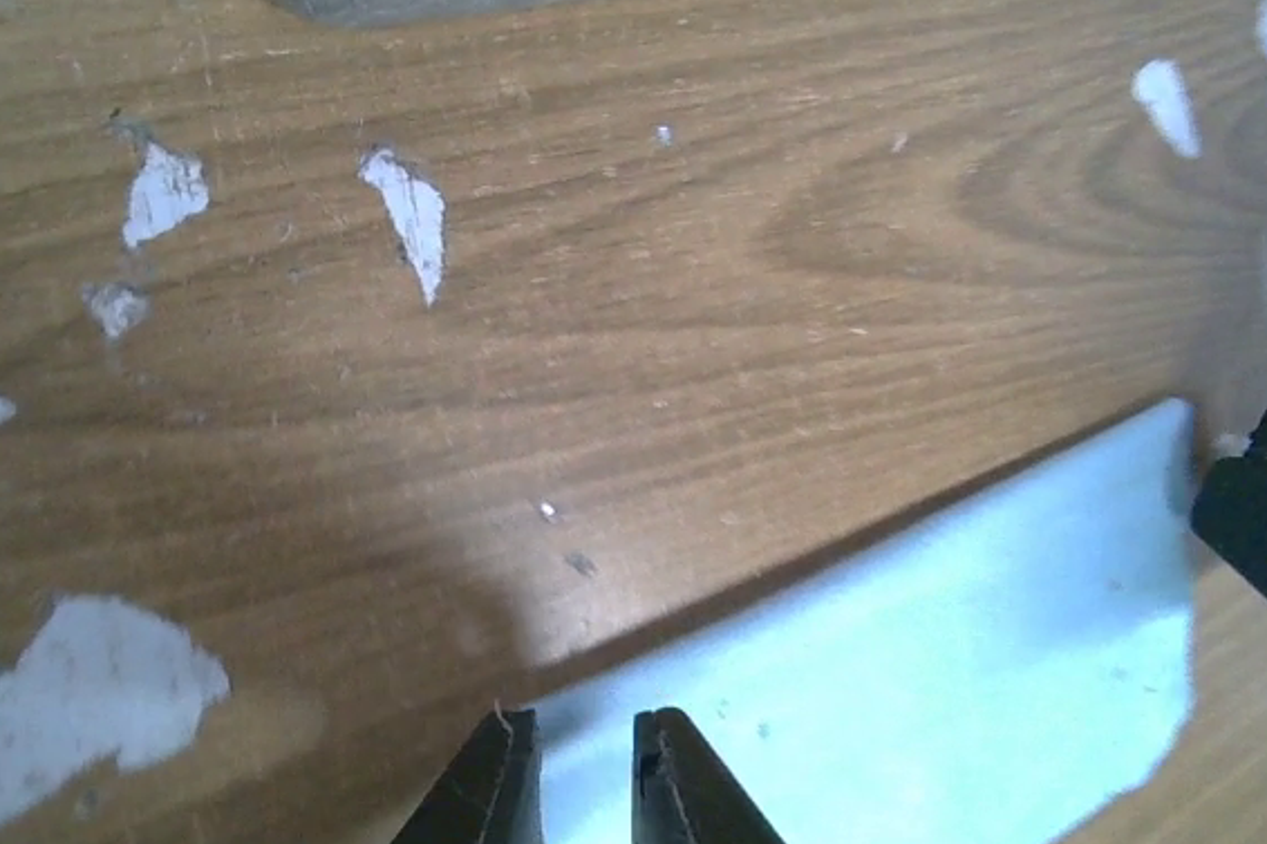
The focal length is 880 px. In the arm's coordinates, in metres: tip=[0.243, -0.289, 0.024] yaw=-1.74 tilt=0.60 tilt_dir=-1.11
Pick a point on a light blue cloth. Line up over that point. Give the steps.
Light blue cloth: pixel (921, 690)
Going straight down, the gripper lands at: (537, 726)
Offset right in the picture ≈ 0.067 m
Offset up in the picture ≈ -0.009 m (measured in the arm's xy plane; from this camera angle, the point appears above the landing spot)
Picture right, in the arm's axes = (cos(yaw), sin(yaw)) = (cos(-1.74), sin(-1.74)) = (-0.168, -0.986)
Picture up, in the arm's axes = (-sin(yaw), cos(yaw)) = (0.986, -0.168)
Move = offset right × picture right + offset up × picture up = 0.067 × (-0.168, -0.986) + (-0.009) × (0.986, -0.168) = (-0.020, -0.065) m
New position = tip + move = (0.243, -0.289) + (-0.020, -0.065) = (0.223, -0.354) m
Length of the move = √((-0.020)² + (-0.065)²) = 0.068 m
Lined up before the move (within 0.02 m)? 0.068 ≥ 0.02, so no
